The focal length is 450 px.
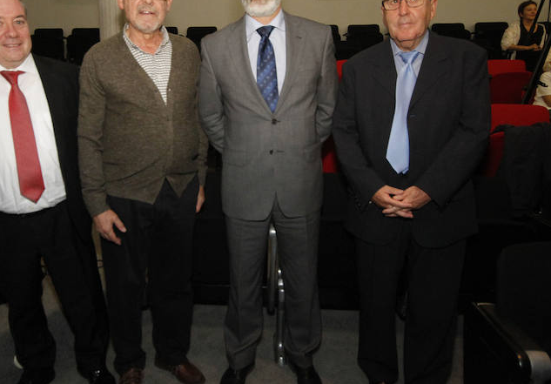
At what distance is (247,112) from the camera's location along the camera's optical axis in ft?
5.51

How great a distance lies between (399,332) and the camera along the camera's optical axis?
2.55 metres

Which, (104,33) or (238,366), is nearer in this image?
(238,366)

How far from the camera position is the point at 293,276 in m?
1.90

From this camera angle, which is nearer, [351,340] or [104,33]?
[351,340]

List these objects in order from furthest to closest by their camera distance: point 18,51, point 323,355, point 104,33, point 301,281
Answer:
point 104,33, point 323,355, point 301,281, point 18,51

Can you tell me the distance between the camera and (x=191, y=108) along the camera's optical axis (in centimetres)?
178

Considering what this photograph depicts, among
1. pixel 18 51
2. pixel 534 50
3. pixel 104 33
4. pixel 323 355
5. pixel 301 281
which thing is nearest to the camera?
pixel 18 51

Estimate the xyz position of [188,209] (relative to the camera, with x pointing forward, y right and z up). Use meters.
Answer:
(1.85, -0.36, -0.07)

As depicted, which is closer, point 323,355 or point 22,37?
point 22,37

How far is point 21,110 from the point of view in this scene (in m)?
1.59

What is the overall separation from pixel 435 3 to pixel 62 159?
150 cm

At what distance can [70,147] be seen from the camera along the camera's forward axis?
1.70 meters

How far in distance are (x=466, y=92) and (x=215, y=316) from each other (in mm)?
1740

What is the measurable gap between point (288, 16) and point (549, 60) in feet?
17.0

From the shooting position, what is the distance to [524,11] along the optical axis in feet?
20.5

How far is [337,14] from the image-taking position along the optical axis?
919 centimetres

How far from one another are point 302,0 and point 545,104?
592cm

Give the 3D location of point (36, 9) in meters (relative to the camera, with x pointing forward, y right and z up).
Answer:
(9.16, -5.08, 3.89)

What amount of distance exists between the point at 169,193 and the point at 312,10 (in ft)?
27.2

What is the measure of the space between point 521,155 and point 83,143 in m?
2.29

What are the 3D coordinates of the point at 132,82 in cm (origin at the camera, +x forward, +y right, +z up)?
(162, -52, 40)

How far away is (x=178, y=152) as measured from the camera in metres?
1.73
